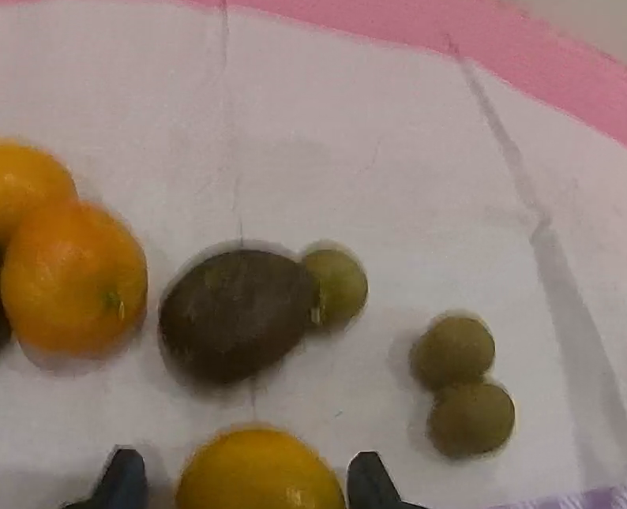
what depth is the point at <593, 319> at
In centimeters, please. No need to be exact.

about 19 centimeters

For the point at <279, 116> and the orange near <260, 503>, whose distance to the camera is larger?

the point at <279, 116>

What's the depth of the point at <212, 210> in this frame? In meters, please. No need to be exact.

about 0.16 meters

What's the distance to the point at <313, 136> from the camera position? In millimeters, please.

about 193 millimeters

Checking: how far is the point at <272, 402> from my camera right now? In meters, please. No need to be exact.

about 0.13 meters

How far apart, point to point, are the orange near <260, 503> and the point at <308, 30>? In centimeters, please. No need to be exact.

about 23 centimeters

